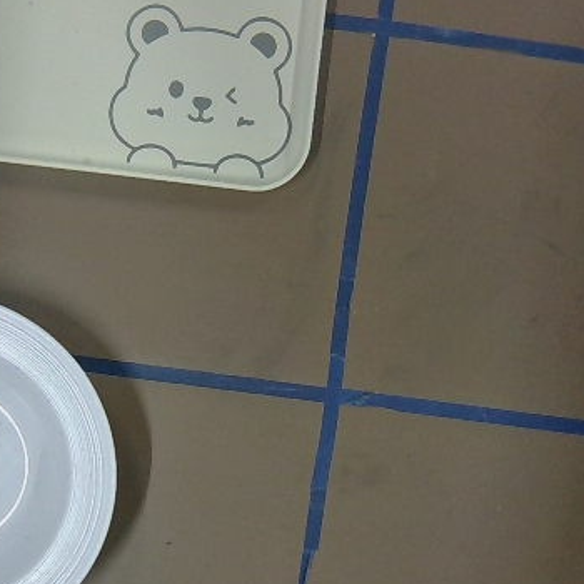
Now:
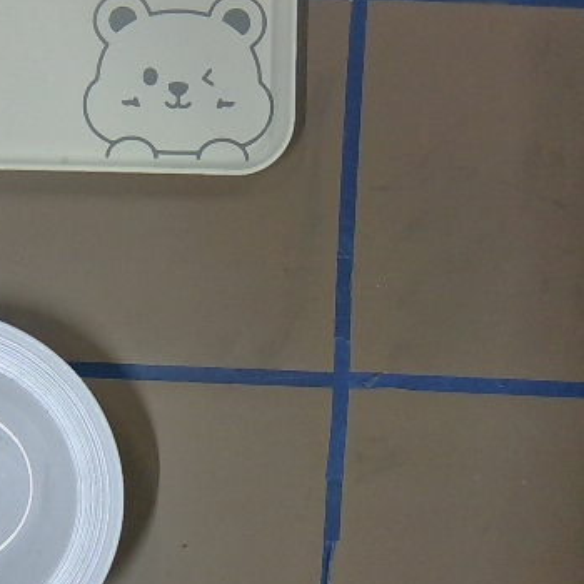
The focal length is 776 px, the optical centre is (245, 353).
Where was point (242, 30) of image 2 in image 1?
[268, 54]
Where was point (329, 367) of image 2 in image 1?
[322, 382]
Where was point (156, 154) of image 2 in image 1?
[174, 163]
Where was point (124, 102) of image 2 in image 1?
[149, 111]
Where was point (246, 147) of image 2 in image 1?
[261, 165]
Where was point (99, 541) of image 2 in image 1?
[88, 531]
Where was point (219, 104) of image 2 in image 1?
[239, 122]
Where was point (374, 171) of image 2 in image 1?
[382, 199]
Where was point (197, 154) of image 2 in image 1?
[214, 167]
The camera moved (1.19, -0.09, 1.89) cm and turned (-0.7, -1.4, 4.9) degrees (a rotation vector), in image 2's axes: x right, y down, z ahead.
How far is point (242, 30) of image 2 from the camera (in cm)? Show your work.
Match in image 1: (268, 54)
Lens distortion: small
Without the rotation = (268, 54) rotated by (0.7, 1.4, -4.9) degrees = (261, 41)
Parallax in x = 261 - 242 = 19 px
Pixels from centre = 261 - 245 = 16 px
Depth = (focal length * move right - pixels from centre * move ahead) / parallax = (776 * 1.19 - 16 * 1.89) / 19 = (923.44 - 30.24) / 19 = 893.2 / 19 = 47.0 cm
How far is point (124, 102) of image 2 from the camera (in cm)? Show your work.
Match in image 1: (149, 111)
Lens distortion: small
Without the rotation = (149, 111) rotated by (0.7, 1.4, -4.9) degrees = (147, 110)
Parallax in x = 147 - 124 = 23 px
Pixels from centre = 147 - 245 = -98 px
Depth = (focal length * move right - pixels from centre * move ahead) / parallax = (776 * 1.19 - (-98) * 1.89) / 23 = (923.44 - (-185.22)) / 23 = 1108.66 / 23 = 48.2 cm
